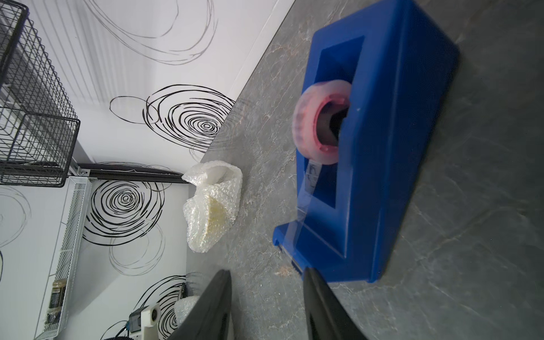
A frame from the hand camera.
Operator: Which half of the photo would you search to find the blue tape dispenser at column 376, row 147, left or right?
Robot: Right.
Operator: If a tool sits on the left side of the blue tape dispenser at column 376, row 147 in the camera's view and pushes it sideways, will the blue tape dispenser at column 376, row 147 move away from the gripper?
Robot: Yes.
